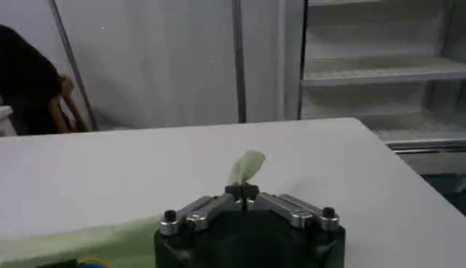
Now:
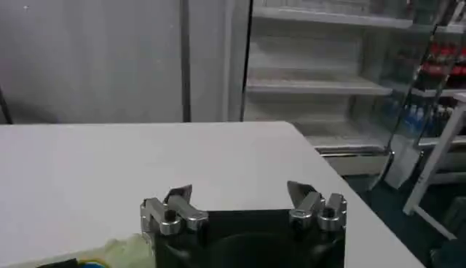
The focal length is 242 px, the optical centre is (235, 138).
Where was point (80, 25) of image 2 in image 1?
[144, 36]
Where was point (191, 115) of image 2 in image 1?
[246, 114]
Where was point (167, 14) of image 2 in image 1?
[220, 16]
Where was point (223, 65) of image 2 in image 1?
[277, 61]
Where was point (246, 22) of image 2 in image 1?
[302, 11]
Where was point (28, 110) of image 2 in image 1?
[107, 116]
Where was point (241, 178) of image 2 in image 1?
[306, 181]
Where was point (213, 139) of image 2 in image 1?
[274, 139]
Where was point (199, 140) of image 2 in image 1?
[259, 141]
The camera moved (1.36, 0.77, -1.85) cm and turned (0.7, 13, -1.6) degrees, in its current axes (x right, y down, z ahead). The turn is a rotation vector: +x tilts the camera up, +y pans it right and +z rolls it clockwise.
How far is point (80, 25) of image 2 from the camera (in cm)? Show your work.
In image 1: (144, 36)
Lens distortion: small
Without the rotation = (144, 36) rotated by (-0.7, -13, 1.6) degrees = (78, 24)
Shift in x = 78 - 80 = -2 px, too small to triangulate
Depth ≈ 154.5 cm
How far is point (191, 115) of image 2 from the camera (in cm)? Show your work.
In image 1: (246, 114)
Lens distortion: small
Without the rotation = (246, 114) rotated by (-0.7, -13, 1.6) degrees = (191, 116)
Shift in y = 116 - 115 = 1 px, too small to triangulate
Depth ≈ 193.2 cm
